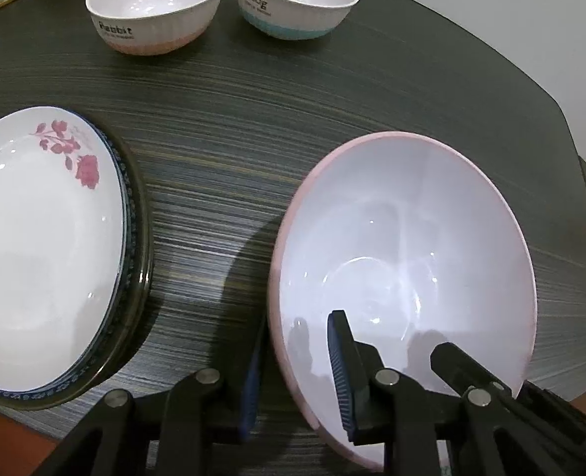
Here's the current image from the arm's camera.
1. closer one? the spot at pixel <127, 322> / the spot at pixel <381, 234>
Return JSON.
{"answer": "spot at pixel <127, 322>"}
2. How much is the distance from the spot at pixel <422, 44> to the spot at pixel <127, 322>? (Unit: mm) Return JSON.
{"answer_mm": 408}
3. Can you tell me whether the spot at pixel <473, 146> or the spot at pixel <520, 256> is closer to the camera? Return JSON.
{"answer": "spot at pixel <520, 256>"}
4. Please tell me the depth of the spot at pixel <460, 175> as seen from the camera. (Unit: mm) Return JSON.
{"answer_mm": 141}
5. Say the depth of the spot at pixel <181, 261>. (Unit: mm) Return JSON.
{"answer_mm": 173}
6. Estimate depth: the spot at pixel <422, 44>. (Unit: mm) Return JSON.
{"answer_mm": 302}
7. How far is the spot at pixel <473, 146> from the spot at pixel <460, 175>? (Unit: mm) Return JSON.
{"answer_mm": 180}
